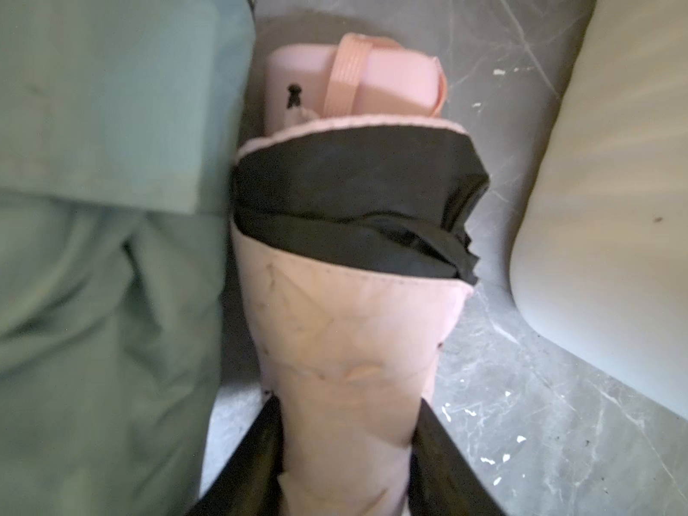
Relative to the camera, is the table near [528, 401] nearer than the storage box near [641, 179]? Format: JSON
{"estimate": false}
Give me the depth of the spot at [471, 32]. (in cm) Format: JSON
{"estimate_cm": 11.4}
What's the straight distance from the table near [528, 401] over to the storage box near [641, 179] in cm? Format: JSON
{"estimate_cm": 11.7}
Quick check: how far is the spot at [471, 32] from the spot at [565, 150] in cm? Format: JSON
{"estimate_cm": 6.0}
